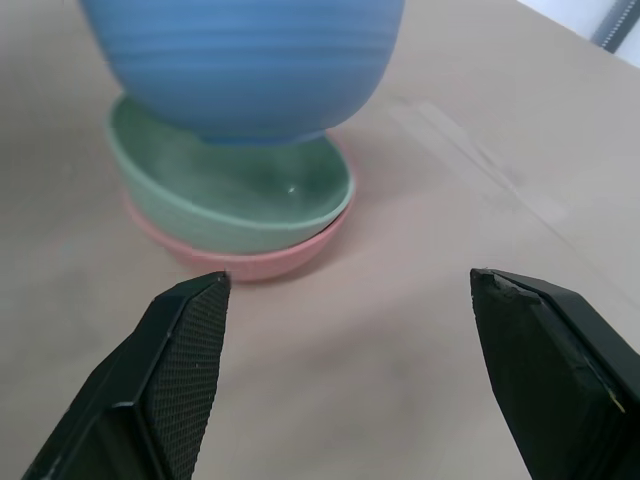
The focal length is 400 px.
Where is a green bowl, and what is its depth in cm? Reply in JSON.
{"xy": [191, 205], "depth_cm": 17.0}
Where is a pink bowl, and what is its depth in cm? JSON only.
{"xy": [262, 262], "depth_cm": 19.7}
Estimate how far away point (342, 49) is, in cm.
15.5
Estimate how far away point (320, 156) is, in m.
0.257
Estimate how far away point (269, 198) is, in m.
0.265
